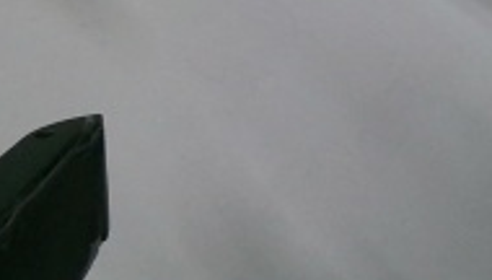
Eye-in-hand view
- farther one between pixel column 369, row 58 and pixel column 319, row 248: pixel column 369, row 58
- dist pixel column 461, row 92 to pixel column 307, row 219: 2.4 inches
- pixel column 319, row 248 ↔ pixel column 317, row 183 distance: 0.7 inches
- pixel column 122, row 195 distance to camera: 6.5 inches
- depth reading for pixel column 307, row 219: 6.0 inches
